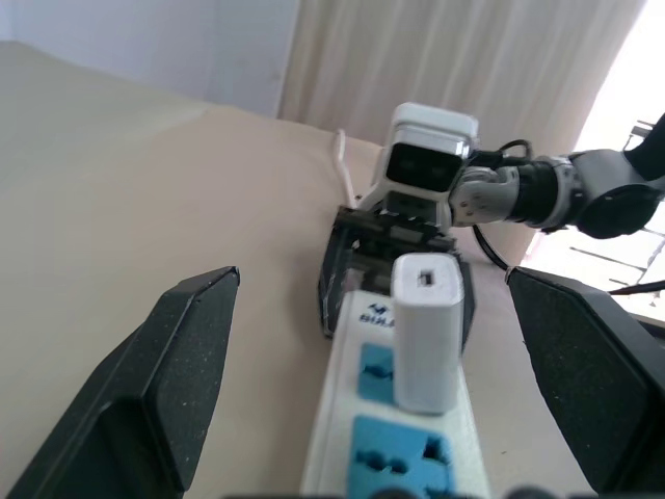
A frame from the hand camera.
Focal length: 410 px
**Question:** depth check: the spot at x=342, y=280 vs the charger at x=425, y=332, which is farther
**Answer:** the spot at x=342, y=280

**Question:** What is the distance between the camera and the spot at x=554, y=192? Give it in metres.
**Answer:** 0.327 m

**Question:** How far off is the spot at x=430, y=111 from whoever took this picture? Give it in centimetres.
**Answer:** 23.7 cm

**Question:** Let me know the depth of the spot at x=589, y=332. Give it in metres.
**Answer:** 0.071 m

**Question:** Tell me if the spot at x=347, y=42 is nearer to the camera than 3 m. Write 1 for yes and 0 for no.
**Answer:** 1

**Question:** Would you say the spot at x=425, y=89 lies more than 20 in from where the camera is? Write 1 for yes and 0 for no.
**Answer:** 1

